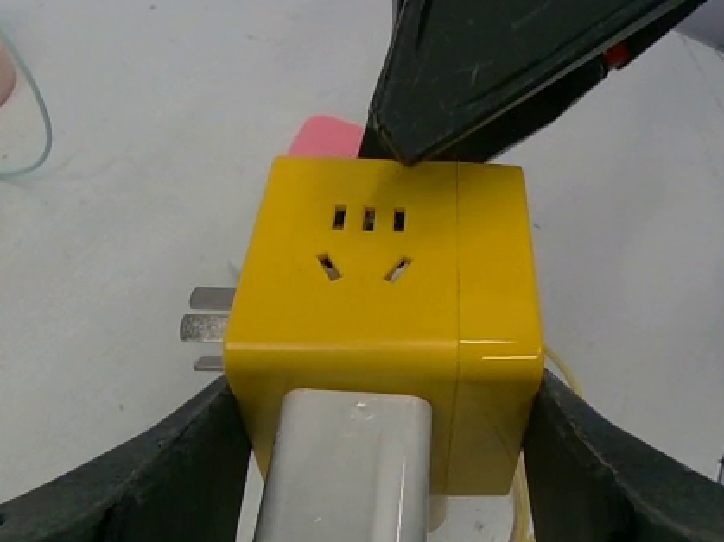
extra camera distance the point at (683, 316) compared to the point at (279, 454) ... 0.318 metres
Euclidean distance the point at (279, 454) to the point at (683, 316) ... 0.393 metres
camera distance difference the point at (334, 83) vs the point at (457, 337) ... 0.401 metres
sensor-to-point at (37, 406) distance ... 0.363 metres
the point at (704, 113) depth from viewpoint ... 0.555 metres
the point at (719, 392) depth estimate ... 0.405 metres
